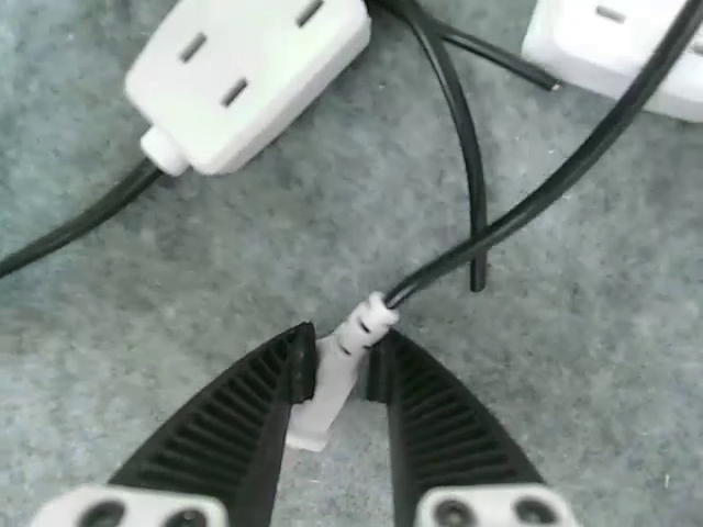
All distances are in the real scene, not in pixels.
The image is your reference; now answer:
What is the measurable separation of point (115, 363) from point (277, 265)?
0.06m

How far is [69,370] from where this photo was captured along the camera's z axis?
0.14 m

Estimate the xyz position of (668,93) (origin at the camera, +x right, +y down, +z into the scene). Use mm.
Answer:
(68, -35, 106)

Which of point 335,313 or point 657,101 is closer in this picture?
point 657,101

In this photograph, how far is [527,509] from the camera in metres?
0.07

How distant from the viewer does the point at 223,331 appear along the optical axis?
0.456ft

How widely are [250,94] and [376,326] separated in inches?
2.38

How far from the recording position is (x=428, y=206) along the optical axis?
13.0 centimetres

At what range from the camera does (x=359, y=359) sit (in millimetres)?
124

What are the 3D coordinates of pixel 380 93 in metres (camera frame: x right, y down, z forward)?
(0.009, -0.041, 0.125)

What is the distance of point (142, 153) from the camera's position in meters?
0.13

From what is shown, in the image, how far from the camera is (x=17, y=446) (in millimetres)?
148

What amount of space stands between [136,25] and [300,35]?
0.150 ft

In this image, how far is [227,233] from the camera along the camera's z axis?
133 mm

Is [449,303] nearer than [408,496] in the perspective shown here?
No

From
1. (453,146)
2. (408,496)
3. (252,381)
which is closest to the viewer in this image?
(408,496)

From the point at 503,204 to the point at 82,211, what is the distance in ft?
0.36

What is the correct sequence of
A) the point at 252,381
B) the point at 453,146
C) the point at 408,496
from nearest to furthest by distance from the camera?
the point at 408,496 < the point at 252,381 < the point at 453,146

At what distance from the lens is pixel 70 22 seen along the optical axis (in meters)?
0.12

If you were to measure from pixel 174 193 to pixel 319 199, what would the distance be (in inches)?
1.50

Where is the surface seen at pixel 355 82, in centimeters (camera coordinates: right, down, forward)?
(0.2, -4.4, 12.5)

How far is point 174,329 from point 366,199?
0.07 meters

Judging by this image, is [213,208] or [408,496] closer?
[408,496]
